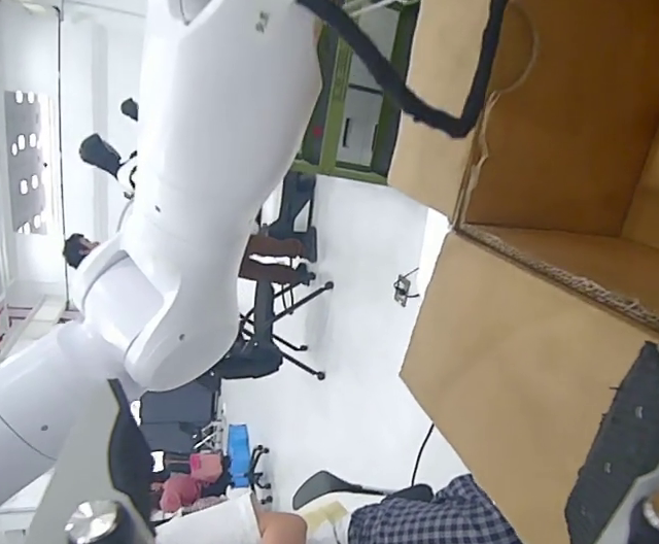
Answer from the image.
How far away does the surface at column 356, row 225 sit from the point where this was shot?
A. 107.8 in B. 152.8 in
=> A
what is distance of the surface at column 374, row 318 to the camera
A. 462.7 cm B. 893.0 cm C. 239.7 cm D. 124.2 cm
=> C
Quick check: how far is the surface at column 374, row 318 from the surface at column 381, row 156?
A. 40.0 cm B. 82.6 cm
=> B
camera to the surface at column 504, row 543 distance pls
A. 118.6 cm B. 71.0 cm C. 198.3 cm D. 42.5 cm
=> B
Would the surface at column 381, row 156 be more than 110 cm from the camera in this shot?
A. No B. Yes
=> B
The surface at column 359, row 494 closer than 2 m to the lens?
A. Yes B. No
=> A
